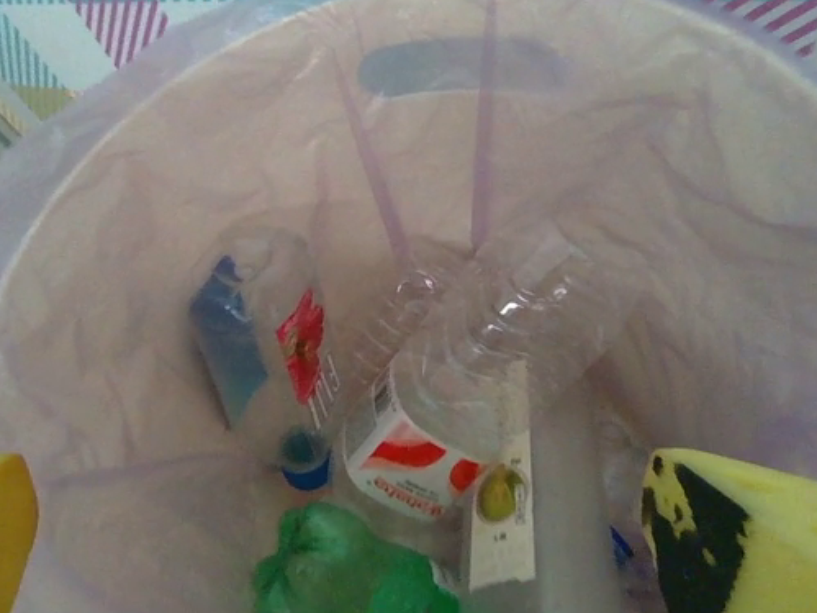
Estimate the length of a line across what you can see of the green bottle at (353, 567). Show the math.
Physical size ≈ 8.4 cm
Opposite edges: (256, 567), (433, 567)
Size in pixels = 433 − 256 = 177 px
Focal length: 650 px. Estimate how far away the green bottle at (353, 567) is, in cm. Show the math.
Distance = focal length × physical size ÷ size in pixels = 650 × 8.4 ÷ 177 = 30.8 cm
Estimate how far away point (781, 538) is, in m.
0.066
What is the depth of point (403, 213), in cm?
34.5
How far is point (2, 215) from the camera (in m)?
0.228
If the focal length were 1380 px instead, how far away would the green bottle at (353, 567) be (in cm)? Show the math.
Distance = focal length × physical size ÷ size in pixels = 1380 × 8.4 ÷ 177 = 65.5 cm
